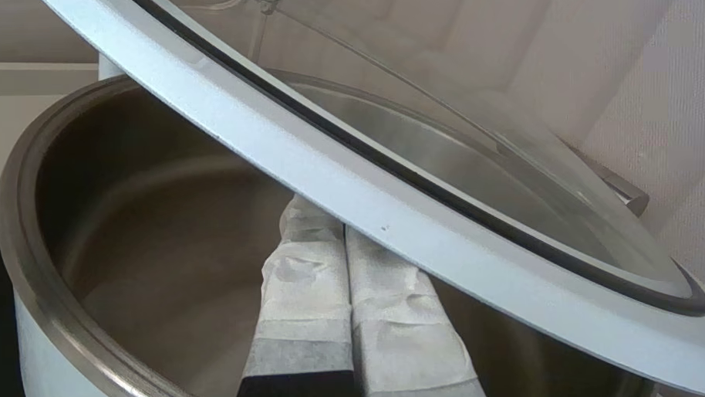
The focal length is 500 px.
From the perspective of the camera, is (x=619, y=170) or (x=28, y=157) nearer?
(x=28, y=157)

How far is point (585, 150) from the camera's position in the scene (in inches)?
15.28

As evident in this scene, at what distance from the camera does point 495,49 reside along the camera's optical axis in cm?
43.6

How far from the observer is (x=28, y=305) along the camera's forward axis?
143 millimetres

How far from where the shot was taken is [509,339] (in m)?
0.272

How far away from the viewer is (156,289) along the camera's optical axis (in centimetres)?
30.6

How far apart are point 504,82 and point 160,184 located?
0.292 metres

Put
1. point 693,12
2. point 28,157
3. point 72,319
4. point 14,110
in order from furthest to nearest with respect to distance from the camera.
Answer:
point 14,110 > point 693,12 > point 28,157 > point 72,319

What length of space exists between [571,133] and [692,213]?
3.77 inches

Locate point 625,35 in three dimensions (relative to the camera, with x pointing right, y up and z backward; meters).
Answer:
(0.189, 0.113, -0.366)

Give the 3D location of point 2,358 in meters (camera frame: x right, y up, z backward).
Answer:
(-0.180, -0.082, -0.235)

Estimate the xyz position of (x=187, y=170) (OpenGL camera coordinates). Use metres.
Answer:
(-0.125, 0.021, -0.366)

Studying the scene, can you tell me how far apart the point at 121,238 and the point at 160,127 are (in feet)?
0.265

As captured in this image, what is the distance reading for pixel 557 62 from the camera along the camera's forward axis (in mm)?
400

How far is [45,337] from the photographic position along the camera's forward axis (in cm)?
14.3

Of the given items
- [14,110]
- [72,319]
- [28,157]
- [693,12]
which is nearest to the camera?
[72,319]

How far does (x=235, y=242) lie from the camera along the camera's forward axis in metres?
0.357

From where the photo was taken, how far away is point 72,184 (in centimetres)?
27.1

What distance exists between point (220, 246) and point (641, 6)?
334 millimetres

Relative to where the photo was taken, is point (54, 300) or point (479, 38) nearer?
point (54, 300)

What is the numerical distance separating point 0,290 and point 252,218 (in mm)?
171

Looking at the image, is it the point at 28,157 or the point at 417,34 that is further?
the point at 417,34

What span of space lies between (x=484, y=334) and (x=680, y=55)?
0.228 meters
